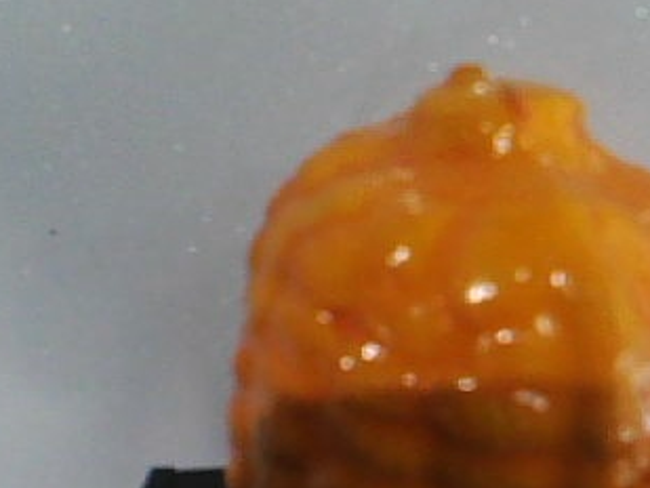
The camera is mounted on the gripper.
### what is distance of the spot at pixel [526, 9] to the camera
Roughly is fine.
The spot at pixel [526, 9] sits about 11 cm away.

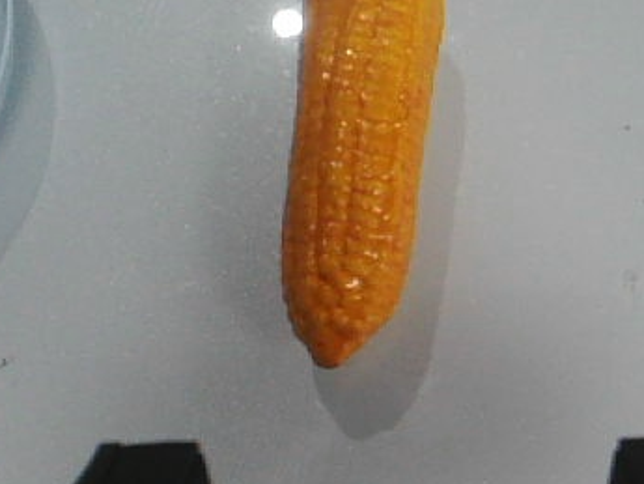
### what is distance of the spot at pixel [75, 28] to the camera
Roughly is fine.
The spot at pixel [75, 28] sits about 34 cm away.

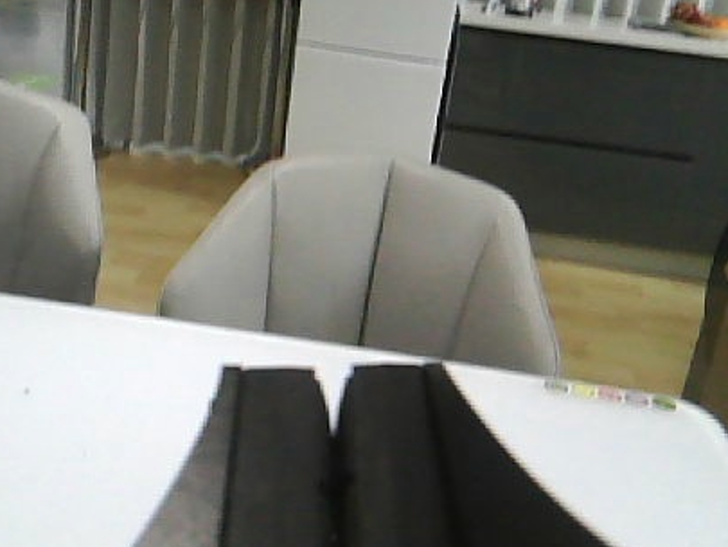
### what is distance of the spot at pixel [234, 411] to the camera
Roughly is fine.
The spot at pixel [234, 411] sits about 11 cm away.

